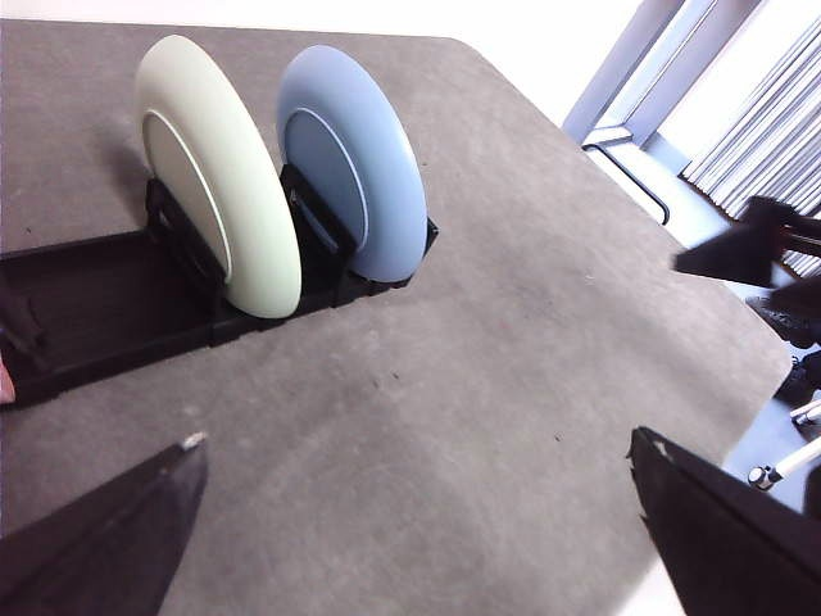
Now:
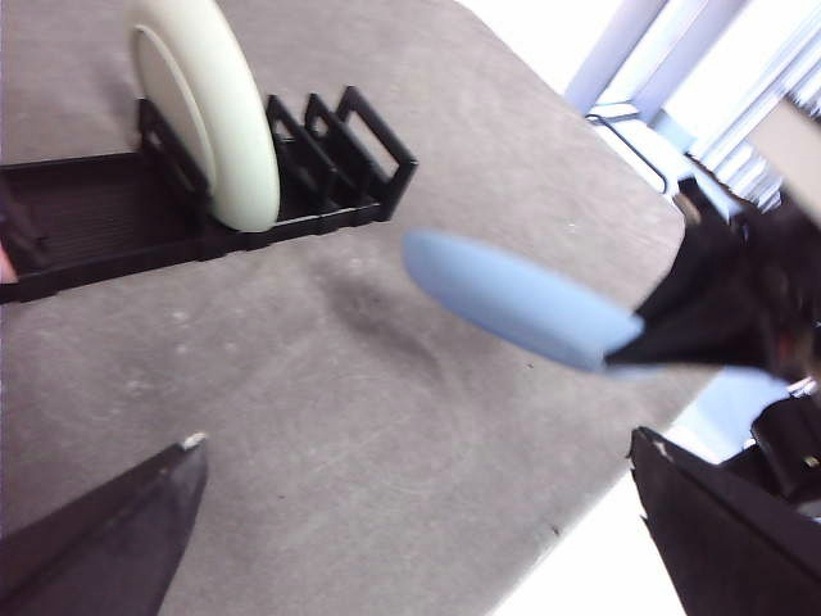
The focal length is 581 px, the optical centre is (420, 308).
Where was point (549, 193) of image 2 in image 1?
[564, 243]
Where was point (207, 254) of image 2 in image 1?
[218, 339]
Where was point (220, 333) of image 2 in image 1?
[234, 427]
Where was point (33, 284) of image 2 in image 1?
[33, 389]
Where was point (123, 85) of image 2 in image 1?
[128, 151]
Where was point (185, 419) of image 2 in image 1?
[199, 532]
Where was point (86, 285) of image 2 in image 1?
[91, 382]
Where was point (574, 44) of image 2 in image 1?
[574, 76]
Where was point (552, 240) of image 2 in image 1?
[570, 295]
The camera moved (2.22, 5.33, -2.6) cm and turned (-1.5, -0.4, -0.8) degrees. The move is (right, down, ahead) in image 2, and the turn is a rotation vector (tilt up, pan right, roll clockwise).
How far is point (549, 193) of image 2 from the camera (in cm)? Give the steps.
In image 1: (564, 243)
Lens distortion: small
With the camera's turn undone = (564, 243) rotated by (1.5, 0.4, 0.8) degrees = (570, 229)
Disparity in y = 229 − 193 = 36 px
Pixels from centre = 229 − 308 = -79 px
Depth = (focal length × move down − pixels from centre × move ahead) / disparity = (581 × 5.33 − (-79) × (-2.6)) / 36 = (3096.73 − 205.4) / 36 = 2891.33 / 36 = 80.3 cm
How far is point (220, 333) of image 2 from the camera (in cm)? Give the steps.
In image 1: (234, 427)
Lens distortion: small
With the camera's turn undone = (234, 427) rotated by (1.5, 0.4, 0.8) degrees = (238, 408)
Disparity in y = 408 − 333 = 75 px
Pixels from centre = 408 − 308 = 100 px
Depth = (focal length × move down − pixels from centre × move ahead) / disparity = (581 × 5.33 − 100 × (-2.6)) / 75 = (3096.73 − (-260)) / 75 = 3356.73 / 75 = 44.8 cm
